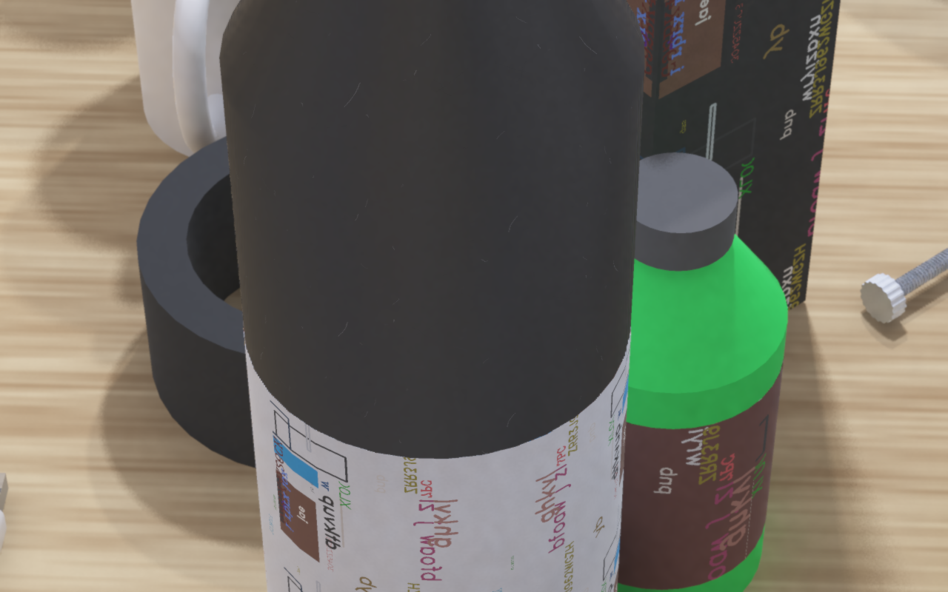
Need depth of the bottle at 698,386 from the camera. 0.675 m
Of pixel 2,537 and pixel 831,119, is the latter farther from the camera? yes
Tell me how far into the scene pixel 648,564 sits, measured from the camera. 0.722 m
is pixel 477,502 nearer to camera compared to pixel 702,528 yes
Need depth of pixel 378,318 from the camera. 0.548 m
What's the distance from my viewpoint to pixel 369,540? 0.599 m
